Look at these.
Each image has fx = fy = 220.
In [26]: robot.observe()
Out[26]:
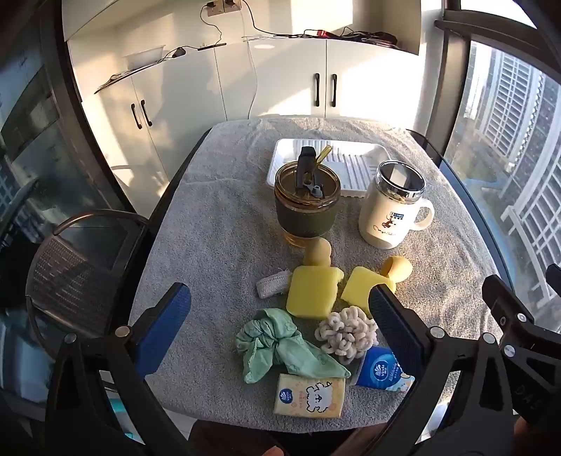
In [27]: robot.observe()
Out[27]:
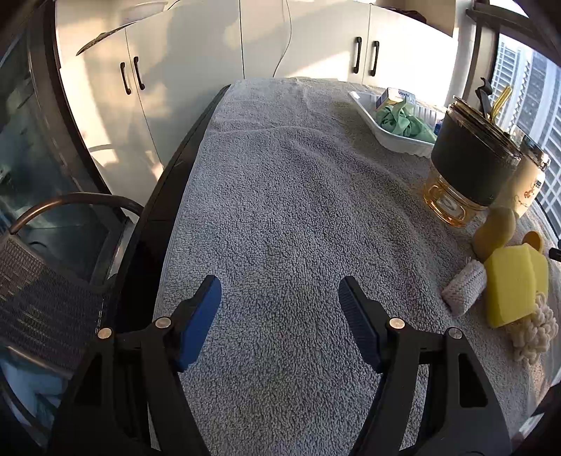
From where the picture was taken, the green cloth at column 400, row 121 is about 23.6 centimeters away.
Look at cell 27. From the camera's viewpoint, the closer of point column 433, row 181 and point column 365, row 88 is point column 433, row 181.
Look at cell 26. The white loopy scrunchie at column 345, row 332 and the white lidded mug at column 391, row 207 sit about 16.9 centimeters from each other.
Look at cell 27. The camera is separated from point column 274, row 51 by 48.5 centimeters.
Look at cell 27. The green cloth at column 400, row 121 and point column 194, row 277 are 30.1 centimeters apart.
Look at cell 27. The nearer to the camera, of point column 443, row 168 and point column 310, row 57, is point column 443, row 168.
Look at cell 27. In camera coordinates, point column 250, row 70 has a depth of 53.4 centimeters.
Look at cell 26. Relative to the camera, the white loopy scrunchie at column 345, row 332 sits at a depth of 22.0 centimeters.
